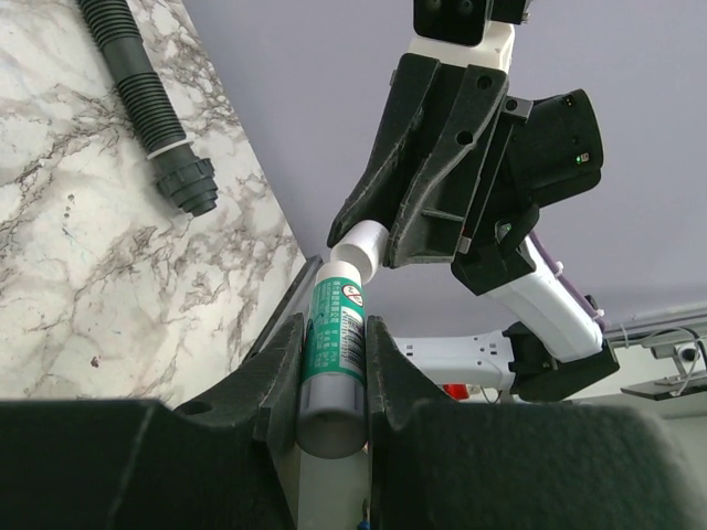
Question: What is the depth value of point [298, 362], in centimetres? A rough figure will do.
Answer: 10 cm.

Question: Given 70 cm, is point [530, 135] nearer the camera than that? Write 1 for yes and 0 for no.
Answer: 1

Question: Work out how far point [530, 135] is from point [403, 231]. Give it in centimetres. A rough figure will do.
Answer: 17 cm.

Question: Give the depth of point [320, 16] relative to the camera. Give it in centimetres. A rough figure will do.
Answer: 65 cm.

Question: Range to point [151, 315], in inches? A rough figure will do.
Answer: 18 in.

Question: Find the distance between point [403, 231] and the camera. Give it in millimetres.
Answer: 180 mm.

